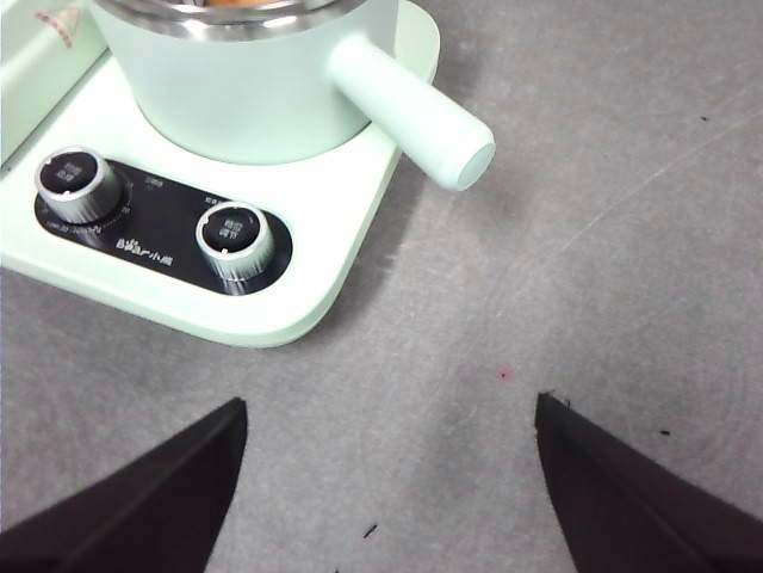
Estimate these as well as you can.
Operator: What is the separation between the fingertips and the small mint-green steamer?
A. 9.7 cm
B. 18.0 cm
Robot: B
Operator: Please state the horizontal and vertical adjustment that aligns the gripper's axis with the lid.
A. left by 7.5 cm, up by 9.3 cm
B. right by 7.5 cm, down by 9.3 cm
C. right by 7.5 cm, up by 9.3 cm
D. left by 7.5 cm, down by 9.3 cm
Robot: A
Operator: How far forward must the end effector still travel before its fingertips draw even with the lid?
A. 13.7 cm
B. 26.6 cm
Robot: A
